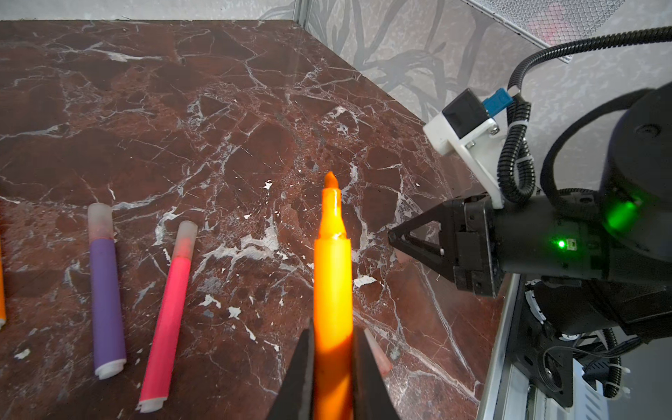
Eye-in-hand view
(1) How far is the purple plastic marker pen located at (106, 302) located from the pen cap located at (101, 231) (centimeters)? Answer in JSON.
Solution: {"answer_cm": 6.0}
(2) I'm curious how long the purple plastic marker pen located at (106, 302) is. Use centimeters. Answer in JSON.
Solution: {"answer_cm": 13.3}
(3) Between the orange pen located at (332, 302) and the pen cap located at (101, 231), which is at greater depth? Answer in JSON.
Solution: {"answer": "pen cap"}
